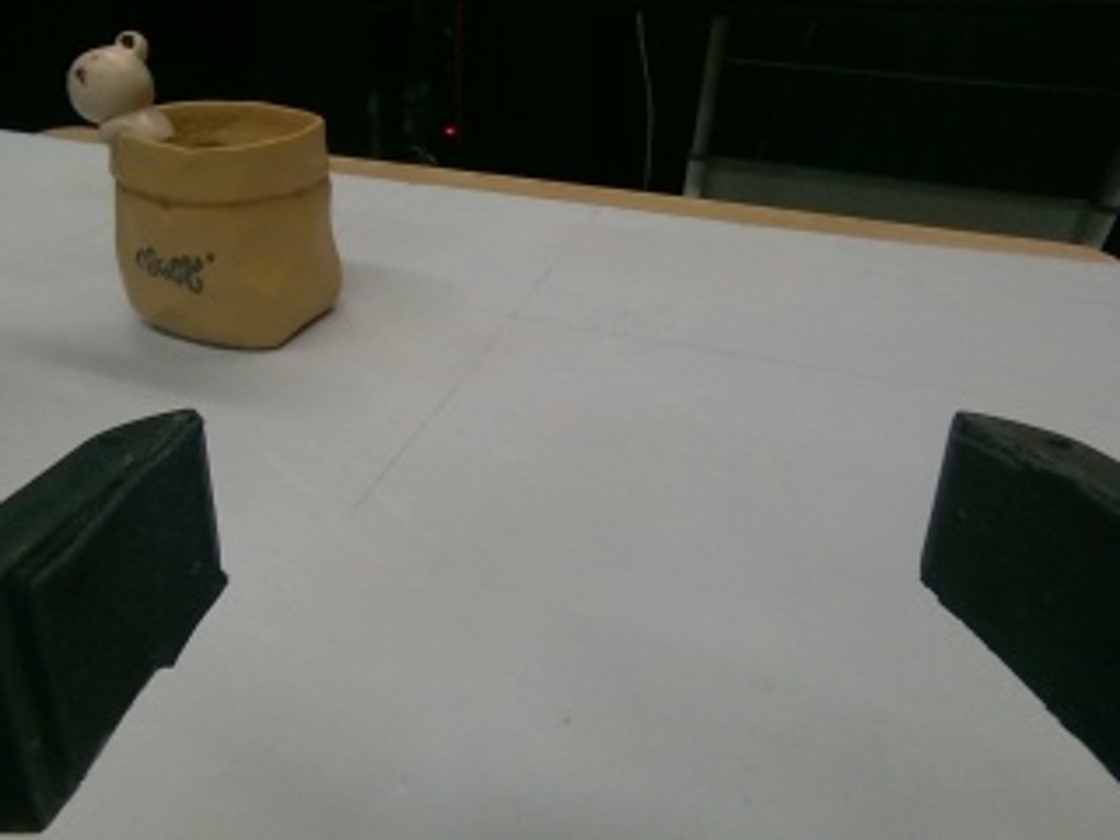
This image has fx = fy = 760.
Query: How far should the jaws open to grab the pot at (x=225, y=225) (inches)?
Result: 3.1 inches.
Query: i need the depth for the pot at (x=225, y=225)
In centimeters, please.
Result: 26.3 centimeters.
